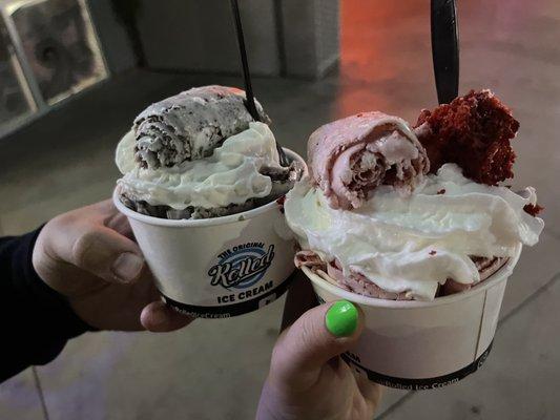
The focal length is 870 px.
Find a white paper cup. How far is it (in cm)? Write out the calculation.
Pixel: (422, 332)
Edge pixels: (343, 355), (496, 323)
Size in pixels = √((496 − 343)² + (355 − 323)²) = 156 px
Physical size ≈ 8.3 cm
Depth = focal length × physical size ÷ size in pixels = 870 × 8.3 ÷ 156 = 46.3 cm
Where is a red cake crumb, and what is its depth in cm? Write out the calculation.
Pixel: (471, 137)
Edge pixels: (418, 117), (514, 153)
Size in pixels = √((514 − 418)² + (153 − 117)²) = 103 px
Physical size ≈ 5.1 cm
Depth = focal length × physical size ÷ size in pixels = 870 × 5.1 ÷ 103 = 43.1 cm
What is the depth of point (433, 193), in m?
0.441
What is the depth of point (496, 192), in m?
0.440
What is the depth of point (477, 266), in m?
0.436
